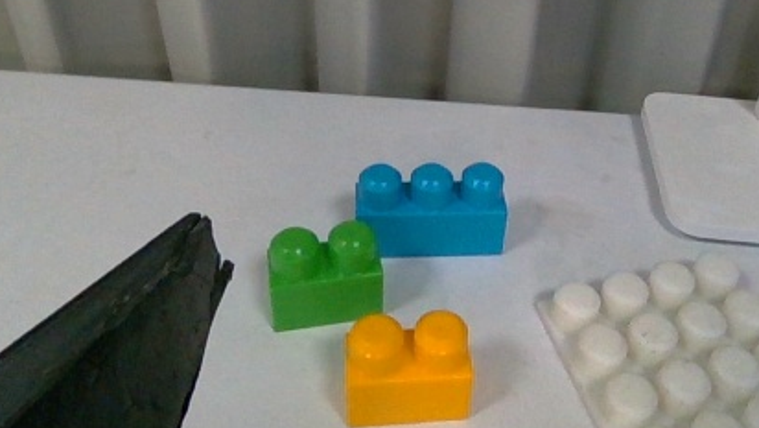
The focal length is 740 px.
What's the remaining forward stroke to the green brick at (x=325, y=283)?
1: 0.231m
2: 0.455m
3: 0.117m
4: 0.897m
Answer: 1
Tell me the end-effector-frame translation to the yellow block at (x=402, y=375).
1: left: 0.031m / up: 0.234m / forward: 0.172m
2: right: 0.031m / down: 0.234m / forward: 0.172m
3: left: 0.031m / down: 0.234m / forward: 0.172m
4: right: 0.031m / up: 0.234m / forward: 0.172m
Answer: 3
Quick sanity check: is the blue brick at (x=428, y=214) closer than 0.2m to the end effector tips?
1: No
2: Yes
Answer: 1
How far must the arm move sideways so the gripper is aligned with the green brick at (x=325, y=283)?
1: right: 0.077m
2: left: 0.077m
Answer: 2
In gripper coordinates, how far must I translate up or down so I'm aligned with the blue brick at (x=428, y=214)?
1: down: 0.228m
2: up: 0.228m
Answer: 1
